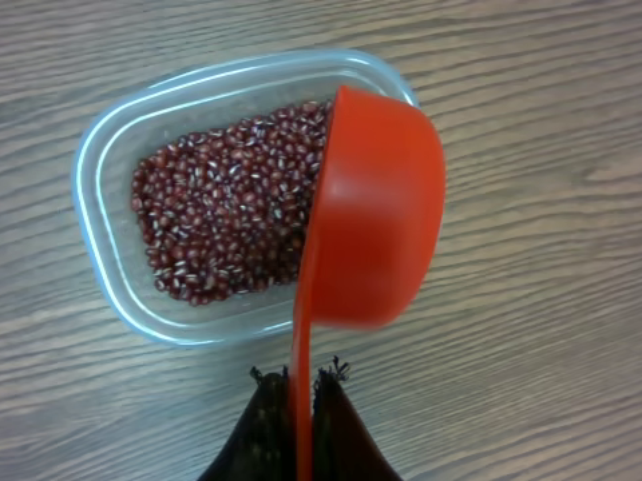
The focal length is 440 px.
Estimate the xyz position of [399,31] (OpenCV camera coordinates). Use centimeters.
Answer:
(5.0, -13.3, 27.5)

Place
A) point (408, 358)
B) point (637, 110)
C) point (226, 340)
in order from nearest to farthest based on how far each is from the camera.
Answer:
point (226, 340) → point (408, 358) → point (637, 110)

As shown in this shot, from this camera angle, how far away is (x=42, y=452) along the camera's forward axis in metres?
0.25

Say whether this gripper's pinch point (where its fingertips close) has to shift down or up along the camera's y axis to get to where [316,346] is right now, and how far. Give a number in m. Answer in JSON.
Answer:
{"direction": "down", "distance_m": 0.033}

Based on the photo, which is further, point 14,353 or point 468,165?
point 468,165

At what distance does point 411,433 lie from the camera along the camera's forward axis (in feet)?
0.95

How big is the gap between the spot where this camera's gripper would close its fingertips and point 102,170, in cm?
14.3

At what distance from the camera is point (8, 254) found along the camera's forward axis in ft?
0.78

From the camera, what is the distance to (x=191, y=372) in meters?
0.26

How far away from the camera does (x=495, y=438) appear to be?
0.983ft

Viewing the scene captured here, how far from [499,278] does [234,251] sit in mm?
180

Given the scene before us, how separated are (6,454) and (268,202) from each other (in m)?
0.21

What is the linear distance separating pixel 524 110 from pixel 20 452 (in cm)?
37.8

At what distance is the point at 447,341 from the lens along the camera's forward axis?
290 mm

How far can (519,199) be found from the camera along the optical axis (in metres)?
0.29

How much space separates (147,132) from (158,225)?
4.7 centimetres

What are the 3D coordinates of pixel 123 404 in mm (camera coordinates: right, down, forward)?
(-117, 97, 254)

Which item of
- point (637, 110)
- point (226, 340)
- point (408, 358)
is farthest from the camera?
point (637, 110)

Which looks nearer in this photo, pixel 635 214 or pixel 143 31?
pixel 143 31

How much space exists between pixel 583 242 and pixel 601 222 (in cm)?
2.0

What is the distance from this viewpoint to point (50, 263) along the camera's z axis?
24.3cm

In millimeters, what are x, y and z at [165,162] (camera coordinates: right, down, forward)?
(-82, -41, 225)

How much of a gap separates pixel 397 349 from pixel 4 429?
0.780ft

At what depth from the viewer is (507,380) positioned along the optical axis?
30.0 cm

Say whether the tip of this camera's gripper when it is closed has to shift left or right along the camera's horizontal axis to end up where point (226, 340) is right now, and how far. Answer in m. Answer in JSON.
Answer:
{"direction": "left", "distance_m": 0.041}

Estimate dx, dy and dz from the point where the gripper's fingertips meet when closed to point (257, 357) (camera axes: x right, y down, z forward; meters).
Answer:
(-0.037, 0.038, 0.172)

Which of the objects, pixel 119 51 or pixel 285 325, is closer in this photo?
pixel 285 325
